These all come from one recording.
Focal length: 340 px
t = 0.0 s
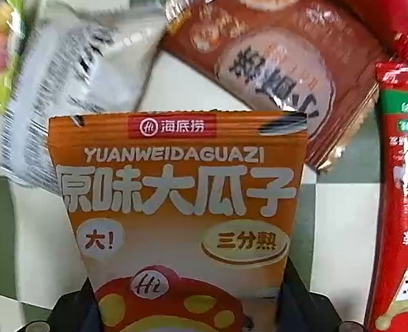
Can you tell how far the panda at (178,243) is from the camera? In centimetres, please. 8.1
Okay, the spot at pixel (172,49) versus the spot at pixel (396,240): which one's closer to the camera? spot at pixel (396,240)
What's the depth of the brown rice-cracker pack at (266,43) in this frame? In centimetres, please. 12.5
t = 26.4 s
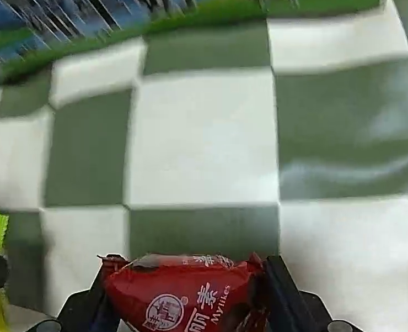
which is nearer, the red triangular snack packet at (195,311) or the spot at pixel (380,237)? red triangular snack packet at (195,311)
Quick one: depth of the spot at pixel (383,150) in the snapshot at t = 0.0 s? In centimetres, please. 12.1
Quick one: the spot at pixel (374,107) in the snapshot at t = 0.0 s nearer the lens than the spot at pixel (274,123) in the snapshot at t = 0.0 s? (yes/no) no
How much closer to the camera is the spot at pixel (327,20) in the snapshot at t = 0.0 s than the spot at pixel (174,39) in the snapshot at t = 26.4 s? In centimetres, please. 8.5
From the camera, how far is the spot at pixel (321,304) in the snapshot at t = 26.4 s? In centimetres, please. 8.8
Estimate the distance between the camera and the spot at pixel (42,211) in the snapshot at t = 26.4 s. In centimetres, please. 21.4
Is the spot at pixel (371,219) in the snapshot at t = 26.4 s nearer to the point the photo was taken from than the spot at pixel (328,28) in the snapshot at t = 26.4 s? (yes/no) yes
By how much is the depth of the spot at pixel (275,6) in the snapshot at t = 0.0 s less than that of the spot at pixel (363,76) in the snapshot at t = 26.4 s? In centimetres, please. 3.7
